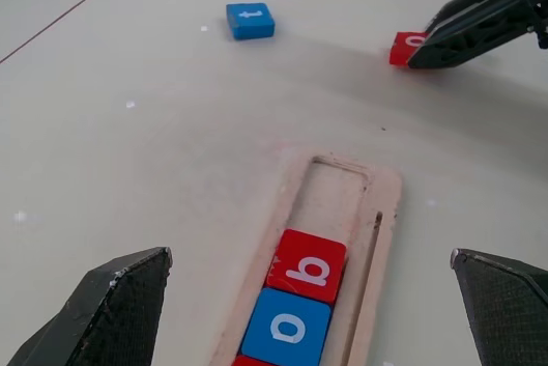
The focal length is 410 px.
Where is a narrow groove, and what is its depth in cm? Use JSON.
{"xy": [380, 215], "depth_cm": 21.1}
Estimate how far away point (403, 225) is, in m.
0.21
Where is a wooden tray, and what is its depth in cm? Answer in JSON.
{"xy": [343, 201], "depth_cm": 21.2}
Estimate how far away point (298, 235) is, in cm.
19.6
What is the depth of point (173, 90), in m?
0.26
